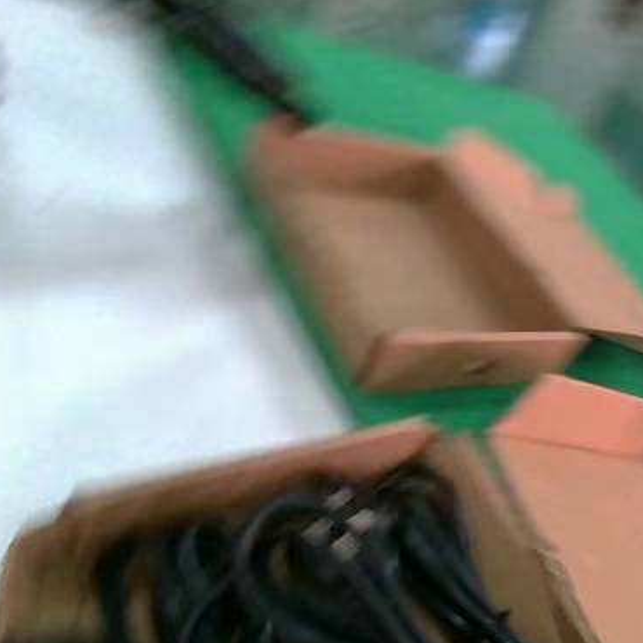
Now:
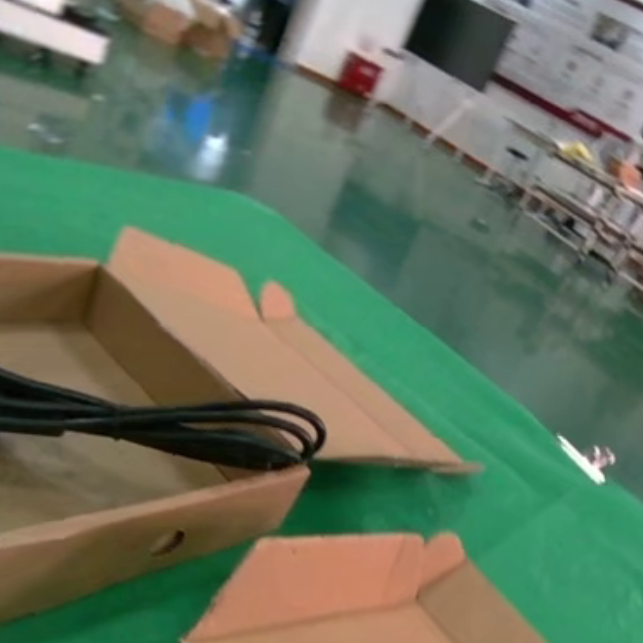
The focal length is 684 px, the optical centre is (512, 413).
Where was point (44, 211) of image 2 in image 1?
[391, 105]
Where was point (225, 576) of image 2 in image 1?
[509, 406]
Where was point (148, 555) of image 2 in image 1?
[464, 376]
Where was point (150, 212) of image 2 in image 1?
[464, 111]
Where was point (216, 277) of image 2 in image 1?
[517, 173]
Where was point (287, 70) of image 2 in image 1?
out of view
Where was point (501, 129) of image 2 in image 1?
out of view
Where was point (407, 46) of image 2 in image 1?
out of view
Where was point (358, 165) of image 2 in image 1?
[630, 72]
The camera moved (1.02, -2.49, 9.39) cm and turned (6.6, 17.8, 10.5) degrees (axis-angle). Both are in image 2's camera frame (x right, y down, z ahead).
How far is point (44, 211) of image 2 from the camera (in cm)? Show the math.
Same point in image 1: (391, 105)
Lens distortion: too large to triangulate
Depth by eye ≈ 63.5 cm
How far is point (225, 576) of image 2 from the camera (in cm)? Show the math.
Same point in image 1: (509, 406)
Lens distortion: small
Corrected for the turn = (509, 406) rotated by (-6.6, -17.8, -10.5) degrees = (296, 508)
Shift in x = 296 − 225 = 71 px
Pixels from centre = 296 − 512 = -216 px
Depth = (focal length × move right − pixels from centre × move ahead) ÷ shift = (684 × 1.02 − (-216) × 9.39) ÷ 71 = (697.68 − (-2028.24)) ÷ 71 = 2725.92 ÷ 71 = 38.4 cm
